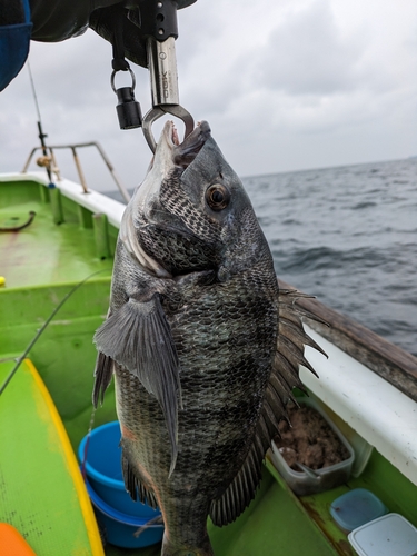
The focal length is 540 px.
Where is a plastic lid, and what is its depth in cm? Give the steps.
Position in the image: (356, 508)
Endpoints: (331, 514), (381, 503)
Size in pixels = sqrt((381 - 331)**2 + (514 - 503)**2) = 51 px
Actual size ~ 12.6 cm
Depth = focal length * actual size / size in pixels = 540 * 12.6 / 51 = 133.4 cm
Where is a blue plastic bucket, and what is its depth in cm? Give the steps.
Position in the image: (110, 470)
Endpoints: (91, 430), (130, 515)
Size in pixels = sqrt((130 - 91)**2 + (515 - 430)**2) = 94 px
Actual size ~ 27.0 cm
Depth = focal length * actual size / size in pixels = 540 * 27.0 / 94 = 155.1 cm
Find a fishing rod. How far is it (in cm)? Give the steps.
Position in the image: (40, 123)
Endpoints: (30, 70), (50, 180)
Size in pixels = sqrt((50 - 30)**2 + (180 - 70)**2) = 112 px
Actual size ~ 72.7 cm
Depth = focal length * actual size / size in pixels = 540 * 72.7 / 112 = 350.5 cm
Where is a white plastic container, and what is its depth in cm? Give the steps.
Position in the image: (318, 475)
Endpoints: (300, 495), (334, 424)
Size in pixels = sqrt((334 - 300)**2 + (495 - 424)**2) = 79 px
Actual size ~ 20.1 cm
Depth = focal length * actual size / size in pixels = 540 * 20.1 / 79 = 137.4 cm
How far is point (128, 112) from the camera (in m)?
0.970
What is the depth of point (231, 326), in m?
0.964
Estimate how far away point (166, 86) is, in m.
0.895
